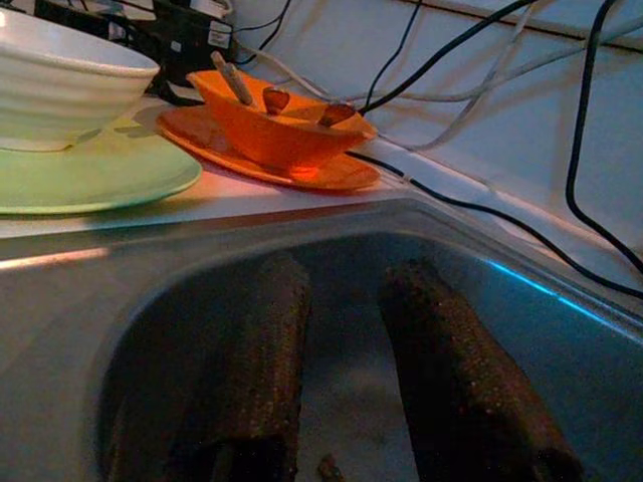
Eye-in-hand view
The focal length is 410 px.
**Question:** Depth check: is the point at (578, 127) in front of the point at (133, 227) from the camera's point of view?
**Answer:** no

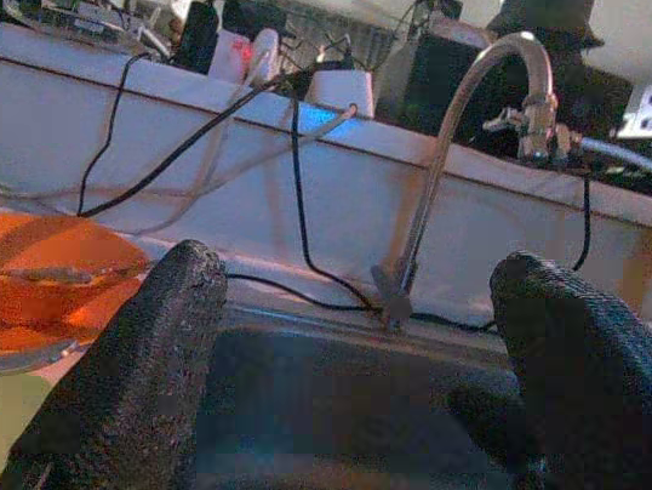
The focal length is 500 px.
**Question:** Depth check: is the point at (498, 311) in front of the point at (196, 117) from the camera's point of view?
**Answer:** yes

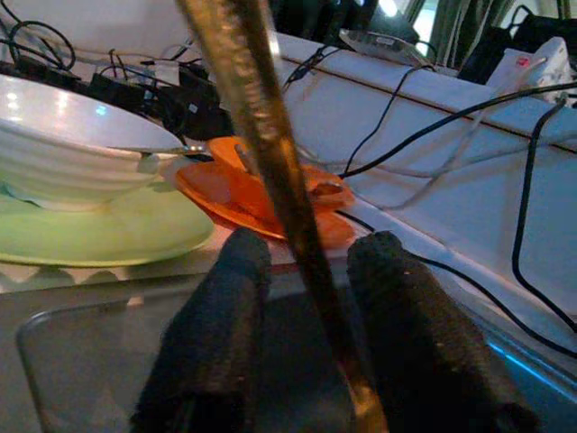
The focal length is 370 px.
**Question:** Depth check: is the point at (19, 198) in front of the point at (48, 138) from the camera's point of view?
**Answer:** no

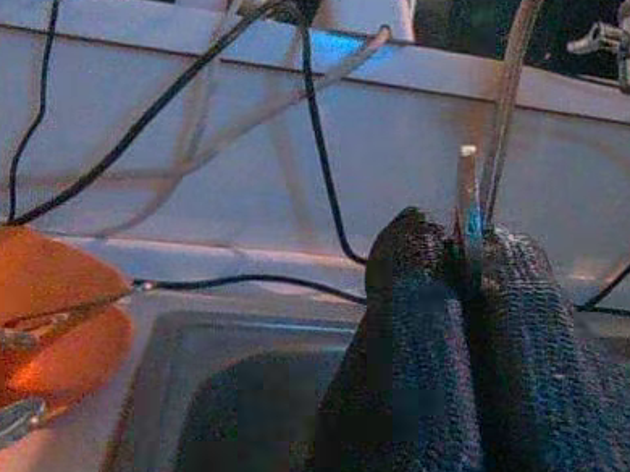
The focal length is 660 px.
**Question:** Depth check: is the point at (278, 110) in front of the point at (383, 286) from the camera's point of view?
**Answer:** no

